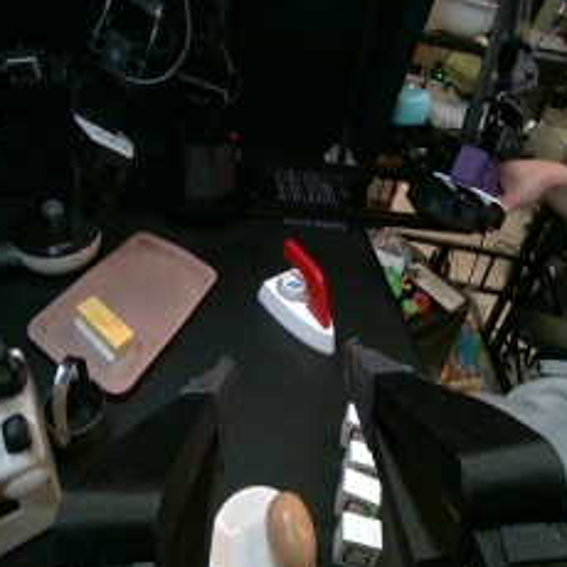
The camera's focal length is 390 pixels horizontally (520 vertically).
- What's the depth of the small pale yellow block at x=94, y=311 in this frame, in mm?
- Close to 430 mm.
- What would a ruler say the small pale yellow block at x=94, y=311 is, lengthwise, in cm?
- Around 7.0 cm long.
